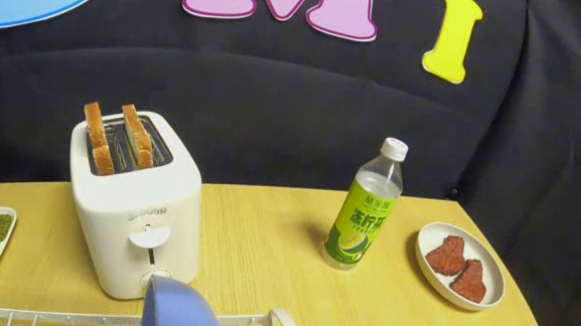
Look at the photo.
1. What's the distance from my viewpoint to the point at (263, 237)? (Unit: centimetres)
46.2 centimetres
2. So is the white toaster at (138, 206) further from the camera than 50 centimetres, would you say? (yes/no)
no
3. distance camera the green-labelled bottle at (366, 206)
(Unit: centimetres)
39.0 centimetres
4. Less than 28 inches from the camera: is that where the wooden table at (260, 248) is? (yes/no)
yes
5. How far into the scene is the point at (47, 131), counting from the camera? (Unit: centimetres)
44.5 centimetres
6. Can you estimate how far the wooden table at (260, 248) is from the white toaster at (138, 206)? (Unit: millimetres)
231 millimetres
